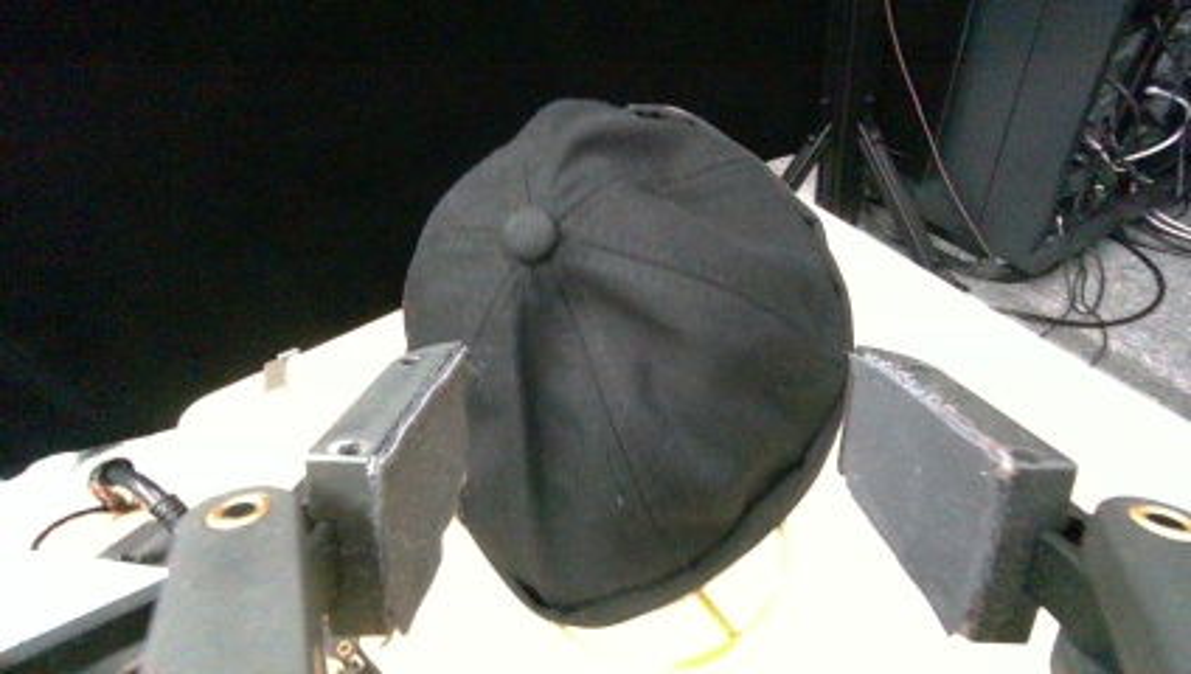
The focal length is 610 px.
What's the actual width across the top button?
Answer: 1.6 cm
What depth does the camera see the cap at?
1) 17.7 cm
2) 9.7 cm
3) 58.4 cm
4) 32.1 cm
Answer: 1) 17.7 cm
